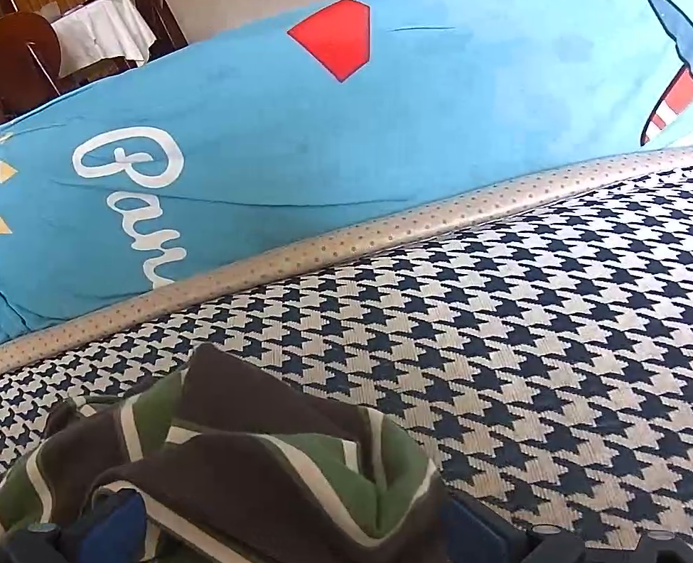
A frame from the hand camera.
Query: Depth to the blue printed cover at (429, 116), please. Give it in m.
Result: Roughly 0.370 m from the viewpoint.
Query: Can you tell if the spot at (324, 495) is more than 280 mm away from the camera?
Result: no
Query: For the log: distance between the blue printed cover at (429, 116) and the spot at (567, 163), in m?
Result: Somewhere around 0.113 m.
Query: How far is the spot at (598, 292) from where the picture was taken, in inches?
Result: Looks like 11.0 in.
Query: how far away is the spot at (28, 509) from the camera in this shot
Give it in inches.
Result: Estimated at 6.6 in.
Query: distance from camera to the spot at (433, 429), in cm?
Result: Close to 23.7 cm.
